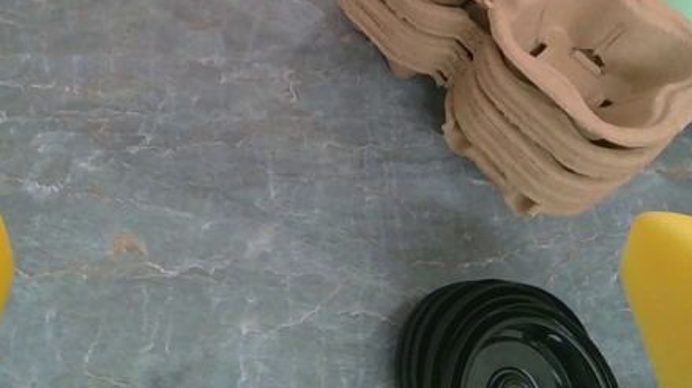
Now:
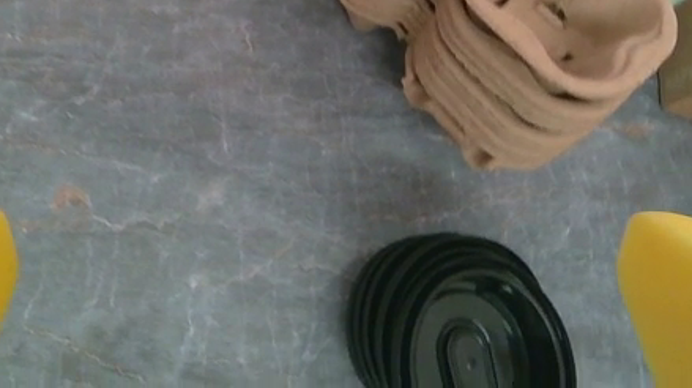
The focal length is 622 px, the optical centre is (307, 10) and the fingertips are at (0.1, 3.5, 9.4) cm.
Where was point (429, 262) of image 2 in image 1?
[476, 309]
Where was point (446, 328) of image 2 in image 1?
[495, 376]
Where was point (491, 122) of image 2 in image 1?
[531, 168]
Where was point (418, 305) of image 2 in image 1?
[467, 351]
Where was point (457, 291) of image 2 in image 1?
[505, 339]
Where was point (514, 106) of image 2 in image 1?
[554, 153]
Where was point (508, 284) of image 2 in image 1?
[555, 332]
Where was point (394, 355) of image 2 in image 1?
out of view
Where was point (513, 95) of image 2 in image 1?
[552, 142]
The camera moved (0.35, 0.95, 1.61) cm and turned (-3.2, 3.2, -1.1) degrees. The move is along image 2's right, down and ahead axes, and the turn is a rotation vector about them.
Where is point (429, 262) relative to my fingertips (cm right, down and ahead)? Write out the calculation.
In image 1: (476, 309)
Lens distortion: small
With the camera's turn undone = (476, 309) rotated by (3.2, -3.2, 1.1) degrees = (430, 266)
Disparity in y = 266 - 262 = 4 px, too small to triangulate
Depth by eye: about 28.9 cm
Right of the camera = (x - centre x) * depth / focal length = (429 - 307) * 28.9 / 622 = 5.7 cm
Down from the camera = (y - centre y) * depth / focal length = (262 - 10) * 28.9 / 622 = 11.7 cm
From the fingertips = (right, down, depth) - fingertips = (5.7, 11.7, 28.9) - (0.1, 3.5, 9.4) = (5.6, 8.2, 19.5) cm
Between the fingers? no
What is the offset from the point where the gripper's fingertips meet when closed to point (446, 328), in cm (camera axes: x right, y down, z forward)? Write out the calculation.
In image 1: (495, 376)
Lens distortion: small
With the camera's turn undone = (495, 376) rotated by (3.2, -3.2, 1.1) degrees = (446, 329)
Disparity in y = 329 - 328 = 1 px, too small to triangulate
Depth by eye: about 28.4 cm
Right of the camera: about 6.4 cm
Down from the camera: about 14.7 cm
From the fingertips = (right, down, depth) - fingertips = (6.4, 14.7, 28.4) - (0.1, 3.5, 9.4) = (6.3, 11.2, 19.0) cm
Between the fingers? no
